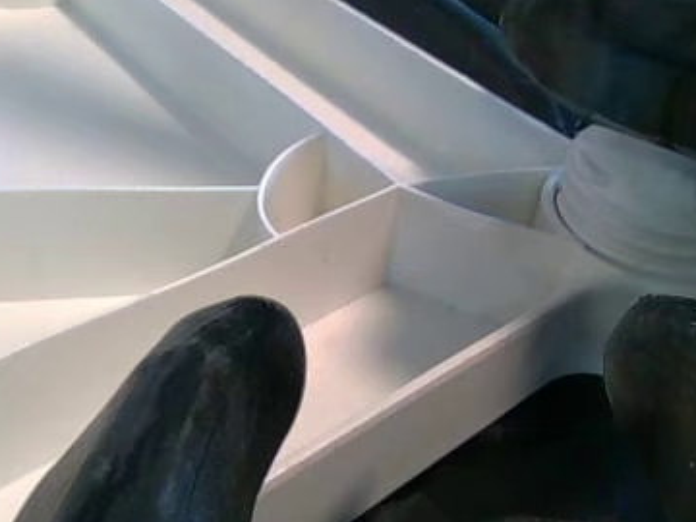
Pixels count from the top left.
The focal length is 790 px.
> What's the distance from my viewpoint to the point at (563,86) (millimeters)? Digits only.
150
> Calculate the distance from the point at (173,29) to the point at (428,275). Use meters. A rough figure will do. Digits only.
0.12
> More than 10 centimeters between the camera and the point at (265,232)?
yes
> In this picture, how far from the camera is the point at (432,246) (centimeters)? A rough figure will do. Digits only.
20
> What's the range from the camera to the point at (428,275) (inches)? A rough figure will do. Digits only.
8
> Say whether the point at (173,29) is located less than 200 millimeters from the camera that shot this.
no
